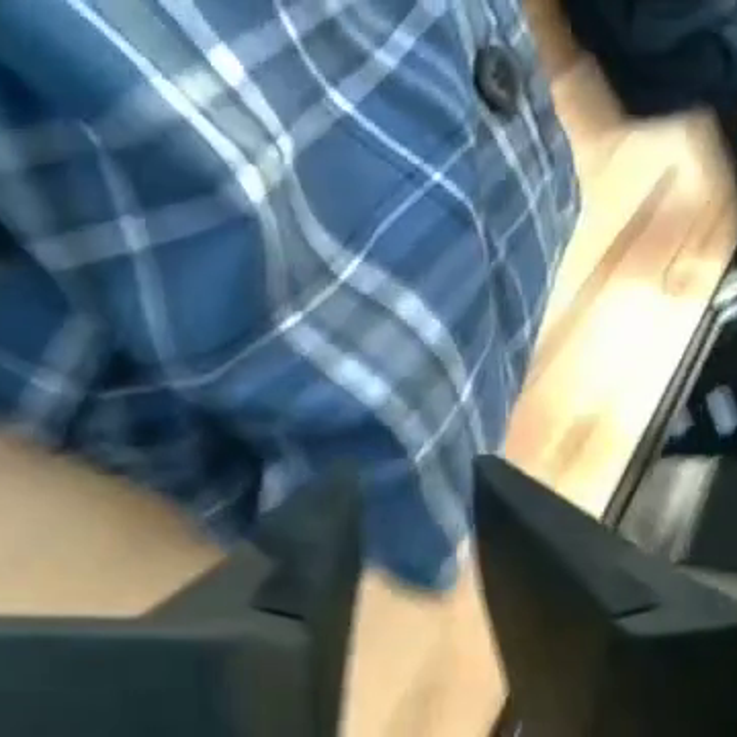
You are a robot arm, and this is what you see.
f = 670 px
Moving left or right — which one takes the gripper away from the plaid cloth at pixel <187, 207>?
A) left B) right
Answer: B
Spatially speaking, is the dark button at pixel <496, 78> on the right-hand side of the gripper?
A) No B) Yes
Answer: B
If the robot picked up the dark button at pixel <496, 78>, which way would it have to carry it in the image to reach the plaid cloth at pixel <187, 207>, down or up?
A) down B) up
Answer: A
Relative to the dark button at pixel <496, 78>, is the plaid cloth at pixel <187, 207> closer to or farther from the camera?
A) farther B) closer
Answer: B
